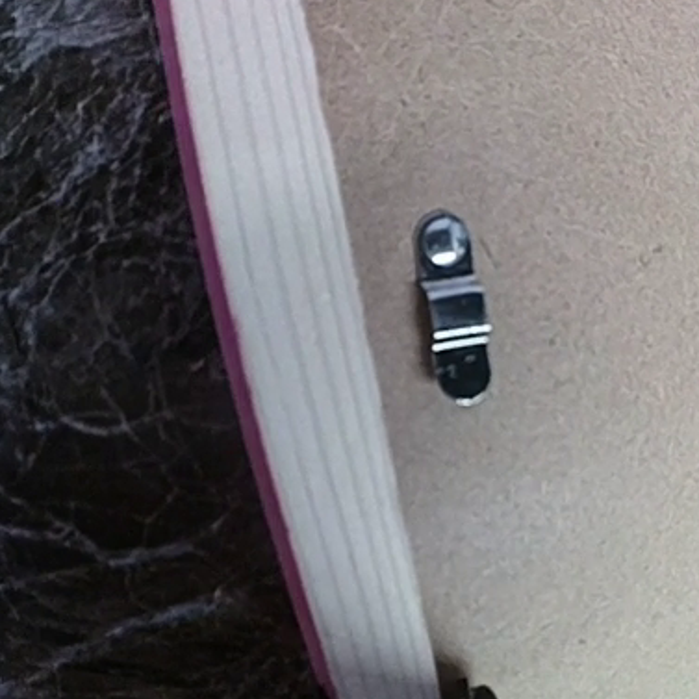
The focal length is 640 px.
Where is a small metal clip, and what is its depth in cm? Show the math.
Position in the image: (447, 279)
Endpoints: (438, 211), (472, 403)
Apparent span = √((472 - 438)² + (403 - 211)²) = 195 px
Real span ≈ 2.8 cm
Depth = focal length × real span / apparent span = 640 × 2.8 / 195 = 9.2 cm
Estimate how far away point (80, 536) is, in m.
0.080
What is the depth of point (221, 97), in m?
0.068
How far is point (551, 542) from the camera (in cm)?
10.1
